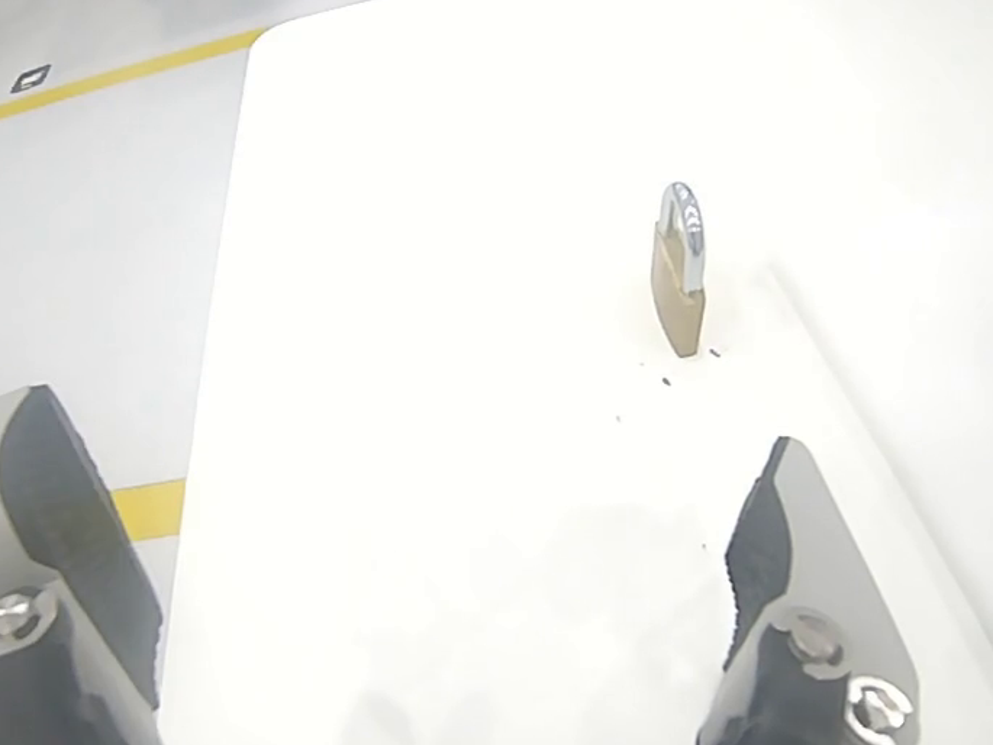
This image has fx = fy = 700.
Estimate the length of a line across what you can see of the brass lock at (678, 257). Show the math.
True size ≈ 6.8 cm
Endpoints: (678, 183), (678, 355)
Size in pixels = 355 − 183 = 172 px
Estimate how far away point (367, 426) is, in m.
0.296
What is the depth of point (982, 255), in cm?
27.2
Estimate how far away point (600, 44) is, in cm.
40.4
